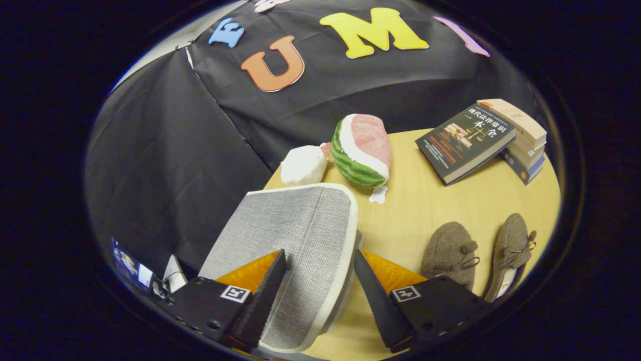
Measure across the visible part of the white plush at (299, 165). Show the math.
Real size: about 13.1 cm
Edge pixels: (281, 165), (326, 165)
Size in the image = 326 - 281 = 45 px
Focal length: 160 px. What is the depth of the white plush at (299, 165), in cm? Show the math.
Depth = focal length * real size / size in the image = 160 * 13.1 / 45 = 46.6 cm
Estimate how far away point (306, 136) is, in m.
0.770
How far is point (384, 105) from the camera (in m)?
0.541
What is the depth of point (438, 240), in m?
0.181
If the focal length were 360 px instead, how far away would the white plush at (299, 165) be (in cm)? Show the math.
Depth = focal length * real size / size in the image = 360 * 13.1 / 45 = 104.8 cm
